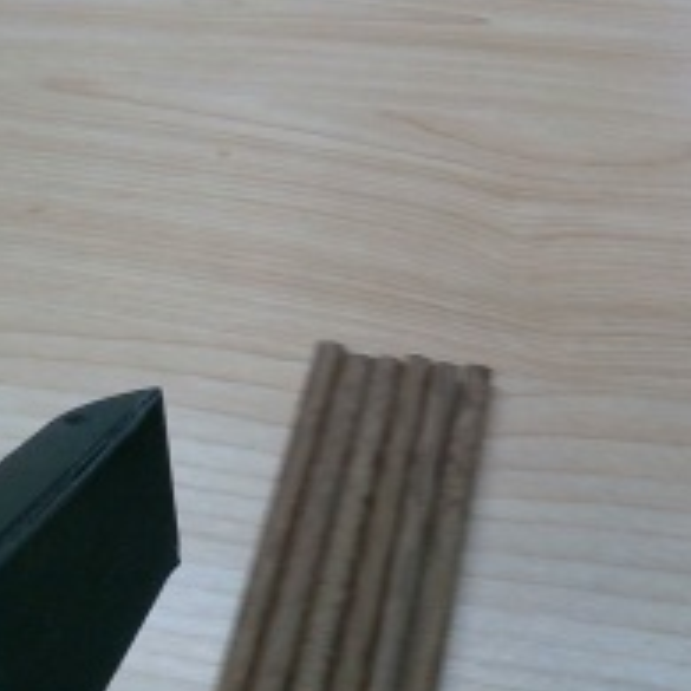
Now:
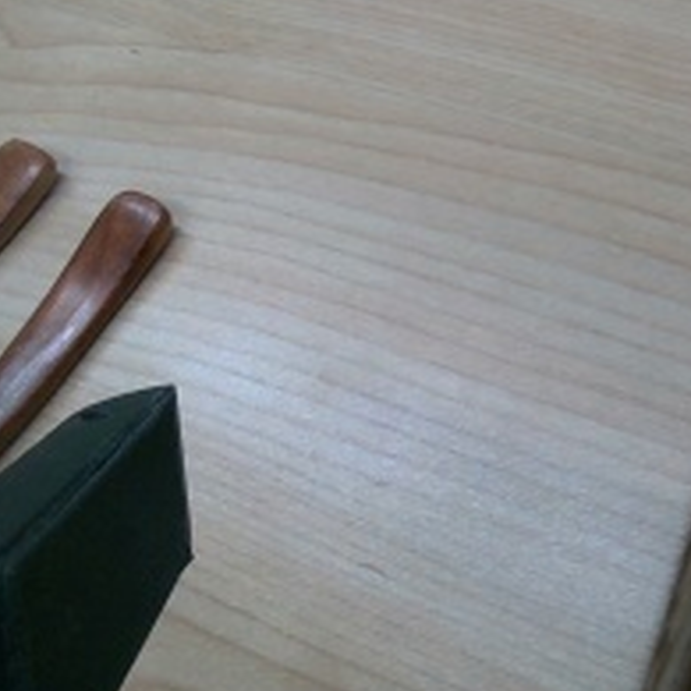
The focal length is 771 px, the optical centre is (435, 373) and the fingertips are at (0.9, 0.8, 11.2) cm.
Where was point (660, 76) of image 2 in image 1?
[228, 265]
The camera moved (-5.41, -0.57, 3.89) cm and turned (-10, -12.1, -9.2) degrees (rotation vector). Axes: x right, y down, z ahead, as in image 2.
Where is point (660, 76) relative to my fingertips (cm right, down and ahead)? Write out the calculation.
In image 1: (228, 265)
Lens distortion: small
Without the rotation = (228, 265) rotated by (10, 12.1, 9.2) degrees = (421, 109)
Shift in x = 421 - 660 = -239 px
Pixels from centre = 421 - 435 = -14 px
Depth = (focal length * move right - pixels from centre * move ahead) / shift = (771 * (-5.41) - (-14) * 3.89) / (-239) = (-4171.11 - (-54.46)) / (-239) = -4116.65 / (-239) = 17.2 cm
Right of the camera = (x - centre x) * depth / focal length = (660 - 435) * 17.2 / 771 = 5.0 cm
Down from the camera = (y - centre y) * depth / focal length = (76 - 373) * 17.2 / 771 = -6.6 cm
From the fingertips = (right, down, depth) - fingertips = (5.0, -6.6, 17.2) - (0.9, 0.8, 11.2) = (4.1, -7.4, 6.0) cm
Between the fingers? no
